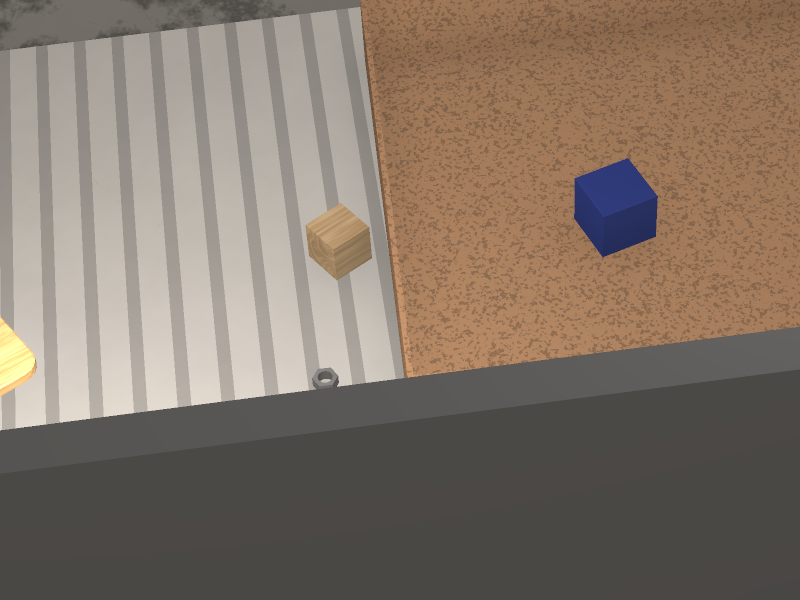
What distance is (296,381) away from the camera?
1606 mm

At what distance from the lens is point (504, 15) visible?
179.9cm

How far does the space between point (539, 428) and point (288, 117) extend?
981 millimetres

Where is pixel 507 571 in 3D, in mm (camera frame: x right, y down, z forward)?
(43, 108, 899)

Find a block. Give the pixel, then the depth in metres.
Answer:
(338,241), 1.648 metres

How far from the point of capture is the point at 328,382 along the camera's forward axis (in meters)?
1.593

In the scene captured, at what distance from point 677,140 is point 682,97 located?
0.158 ft

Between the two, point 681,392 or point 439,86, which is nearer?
point 681,392

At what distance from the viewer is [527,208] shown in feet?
5.585

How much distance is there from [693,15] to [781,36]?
7.2 centimetres

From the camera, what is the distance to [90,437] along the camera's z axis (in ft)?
2.699

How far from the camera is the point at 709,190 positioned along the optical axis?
170.5 cm

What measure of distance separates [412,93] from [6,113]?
324 millimetres

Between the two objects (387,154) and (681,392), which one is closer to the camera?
(681,392)

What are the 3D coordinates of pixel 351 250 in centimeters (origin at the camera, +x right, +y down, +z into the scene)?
(-3.5, -3.6, 165.8)

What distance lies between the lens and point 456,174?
1.730 m

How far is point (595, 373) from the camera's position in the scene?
830 mm
